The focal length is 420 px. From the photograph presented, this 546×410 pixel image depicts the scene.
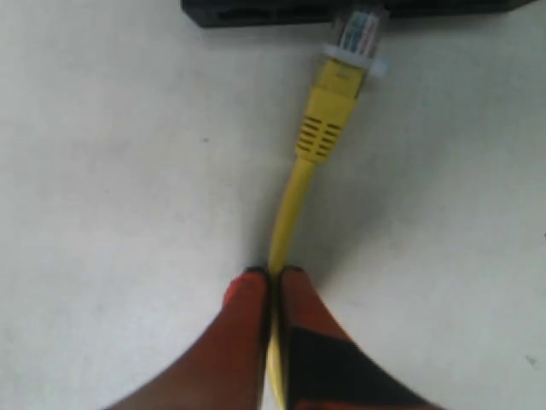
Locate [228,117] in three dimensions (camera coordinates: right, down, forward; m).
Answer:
(-0.012, -0.019, 0.118)

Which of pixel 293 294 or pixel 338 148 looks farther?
pixel 338 148

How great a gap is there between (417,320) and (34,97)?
0.128 meters

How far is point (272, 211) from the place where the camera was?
0.403ft

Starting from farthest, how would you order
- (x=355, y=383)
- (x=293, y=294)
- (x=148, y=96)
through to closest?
(x=148, y=96), (x=293, y=294), (x=355, y=383)

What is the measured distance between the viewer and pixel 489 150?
0.119 meters

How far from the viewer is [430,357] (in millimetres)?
130

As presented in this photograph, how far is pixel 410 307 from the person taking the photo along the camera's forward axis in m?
0.127

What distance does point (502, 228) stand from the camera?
0.402ft

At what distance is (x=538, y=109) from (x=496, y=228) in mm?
35

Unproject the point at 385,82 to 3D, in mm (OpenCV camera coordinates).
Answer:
(31, -28, 116)

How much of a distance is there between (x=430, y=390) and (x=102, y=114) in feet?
0.422

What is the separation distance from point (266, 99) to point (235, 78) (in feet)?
0.034

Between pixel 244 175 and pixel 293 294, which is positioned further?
pixel 244 175

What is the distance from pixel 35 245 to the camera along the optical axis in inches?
4.95

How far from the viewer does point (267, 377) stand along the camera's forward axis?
130 millimetres

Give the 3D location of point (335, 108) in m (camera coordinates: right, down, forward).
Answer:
(0.016, -0.019, 0.105)

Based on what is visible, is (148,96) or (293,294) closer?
(293,294)

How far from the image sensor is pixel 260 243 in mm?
125

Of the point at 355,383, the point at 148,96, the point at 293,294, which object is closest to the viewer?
the point at 355,383

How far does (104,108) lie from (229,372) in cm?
8.3

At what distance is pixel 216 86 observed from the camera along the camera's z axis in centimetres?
11.7
